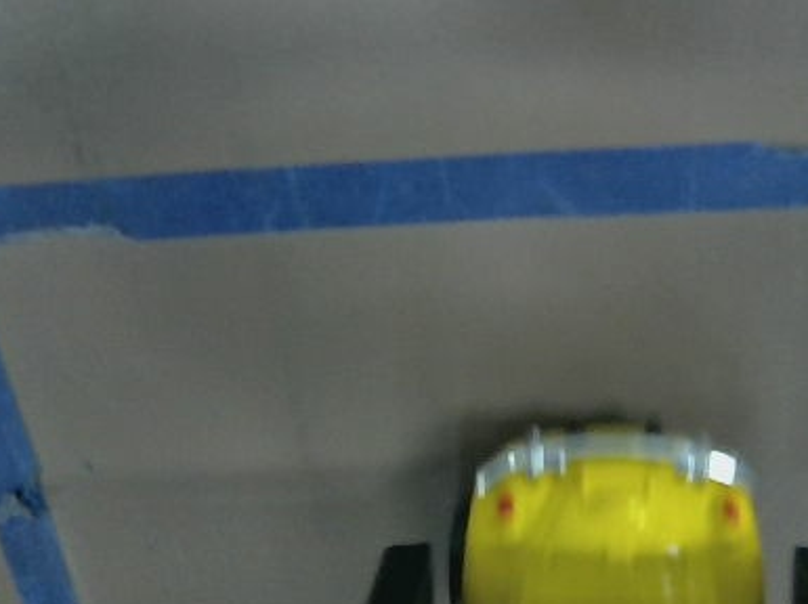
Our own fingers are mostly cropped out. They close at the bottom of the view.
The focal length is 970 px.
Relative to where the gripper currently aims, the car lies 0.2 cm to the left and 1.4 cm up.
